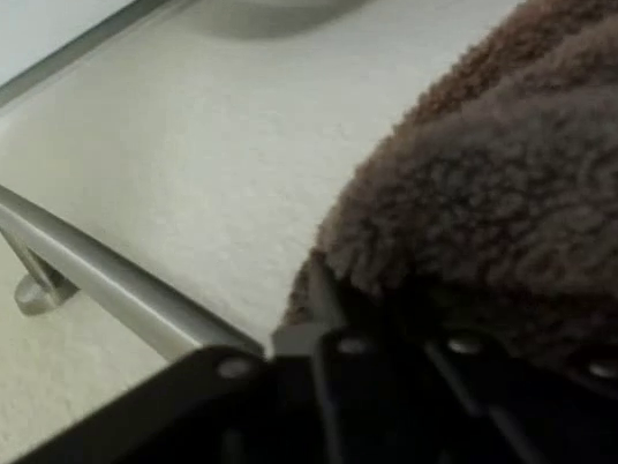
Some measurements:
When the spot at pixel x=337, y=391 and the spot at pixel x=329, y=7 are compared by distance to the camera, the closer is the spot at pixel x=337, y=391.
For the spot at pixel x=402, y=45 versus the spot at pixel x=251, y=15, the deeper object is the spot at pixel x=251, y=15.
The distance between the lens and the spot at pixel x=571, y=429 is 0.104 meters.
